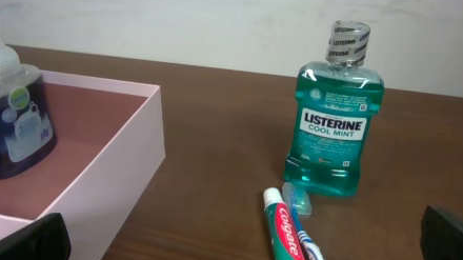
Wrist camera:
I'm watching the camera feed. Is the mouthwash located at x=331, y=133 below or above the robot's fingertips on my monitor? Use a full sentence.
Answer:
In the image, the mouthwash located at x=331, y=133 is above the robot's fingertips.
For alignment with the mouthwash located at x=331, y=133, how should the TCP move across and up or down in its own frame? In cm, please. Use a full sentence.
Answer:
The in-plane displacement from the gripper axis to the mouthwash located at x=331, y=133 amounts to 9.2 cm right and 8.4 cm down.
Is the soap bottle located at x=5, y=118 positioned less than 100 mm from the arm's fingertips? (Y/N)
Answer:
N
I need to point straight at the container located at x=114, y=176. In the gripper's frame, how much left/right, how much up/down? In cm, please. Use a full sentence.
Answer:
In gripper coordinates, pointing the fingers straight at the container located at x=114, y=176 calls for a shift of 9.7 cm left and 9.7 cm down.
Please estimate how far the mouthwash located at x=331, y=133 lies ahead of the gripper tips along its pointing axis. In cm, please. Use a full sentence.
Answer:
In the pointing direction, the distance still to close between the jaws and the mouthwash located at x=331, y=133 is 20.9 cm.
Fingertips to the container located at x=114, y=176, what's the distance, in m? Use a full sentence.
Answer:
From the fingertips, the distance to the container located at x=114, y=176 comes to 0.210 m.
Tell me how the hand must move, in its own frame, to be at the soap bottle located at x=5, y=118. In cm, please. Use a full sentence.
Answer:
The TCP reaches the soap bottle located at x=5, y=118 after a tool-frame translation of 22.3 cm left, 7.8 cm down and 22.4 cm forward.
